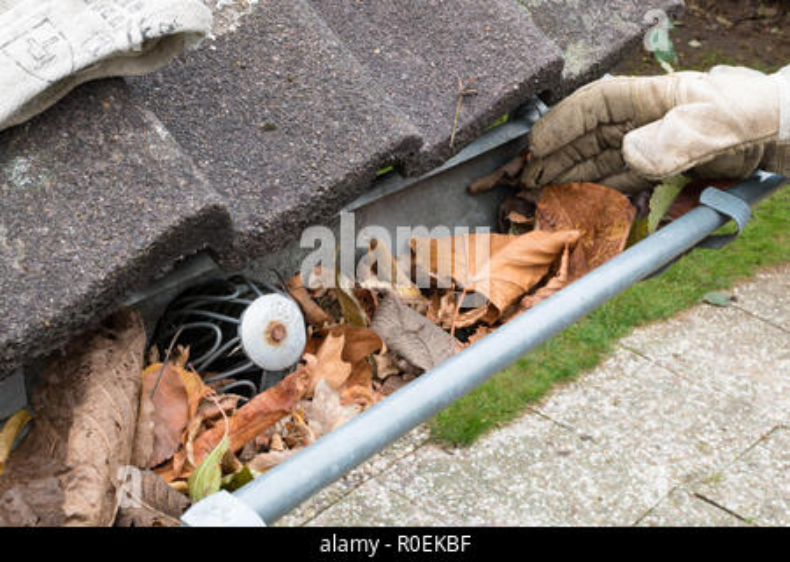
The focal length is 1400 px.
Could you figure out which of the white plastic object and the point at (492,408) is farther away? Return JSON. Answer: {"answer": "point at (492,408)"}
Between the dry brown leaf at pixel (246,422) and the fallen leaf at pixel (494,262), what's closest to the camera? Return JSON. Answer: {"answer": "dry brown leaf"}
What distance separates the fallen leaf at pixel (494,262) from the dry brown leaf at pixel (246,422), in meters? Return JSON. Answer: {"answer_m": 0.243}
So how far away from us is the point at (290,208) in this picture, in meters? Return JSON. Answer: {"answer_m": 0.842}
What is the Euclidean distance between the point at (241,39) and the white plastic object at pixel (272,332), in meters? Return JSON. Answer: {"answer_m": 0.188}
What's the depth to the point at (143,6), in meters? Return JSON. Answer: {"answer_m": 0.799}
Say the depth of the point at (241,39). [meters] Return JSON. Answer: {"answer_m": 0.896}
